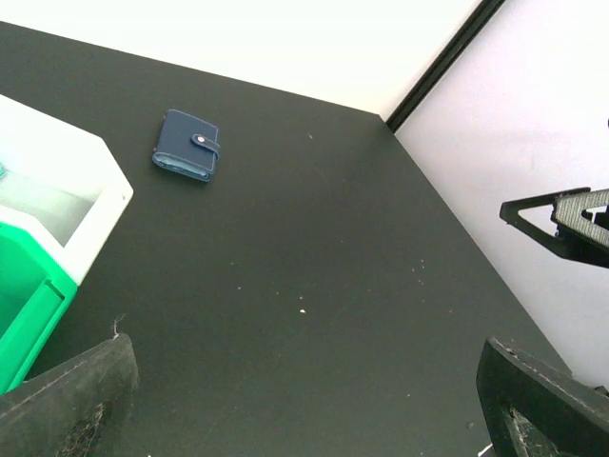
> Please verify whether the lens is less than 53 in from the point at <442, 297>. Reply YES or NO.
YES.
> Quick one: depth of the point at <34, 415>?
2.4 in.
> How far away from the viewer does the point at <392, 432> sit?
15.7 in.
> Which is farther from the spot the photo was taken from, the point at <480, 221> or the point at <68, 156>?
The point at <480, 221>.
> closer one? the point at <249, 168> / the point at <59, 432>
The point at <59, 432>.
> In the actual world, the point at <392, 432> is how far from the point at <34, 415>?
16.1 in.
